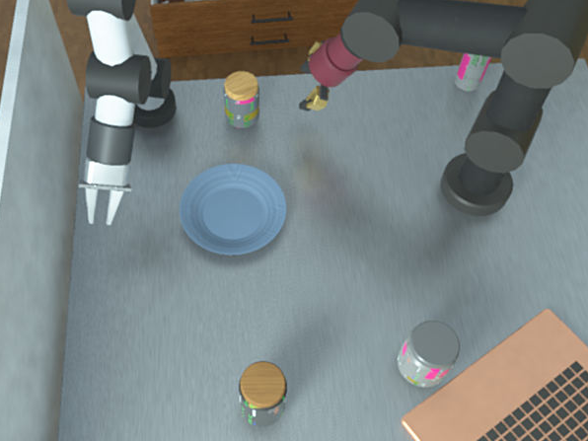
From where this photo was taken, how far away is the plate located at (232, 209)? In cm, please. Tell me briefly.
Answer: 126.1 centimeters or so.
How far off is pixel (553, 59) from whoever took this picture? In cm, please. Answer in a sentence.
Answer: It's 94.5 centimeters away.
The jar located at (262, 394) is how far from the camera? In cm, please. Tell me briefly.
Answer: 96.9 centimeters, roughly.
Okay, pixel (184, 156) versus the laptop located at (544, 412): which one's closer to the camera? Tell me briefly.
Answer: Looks like the laptop located at (544, 412).
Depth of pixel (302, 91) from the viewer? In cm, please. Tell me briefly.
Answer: Depth: 142.4 centimeters.
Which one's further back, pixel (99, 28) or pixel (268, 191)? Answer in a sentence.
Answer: Pixel (268, 191), it's more distant.
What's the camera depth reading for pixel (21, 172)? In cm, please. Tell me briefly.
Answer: Depth: 99.1 centimeters.
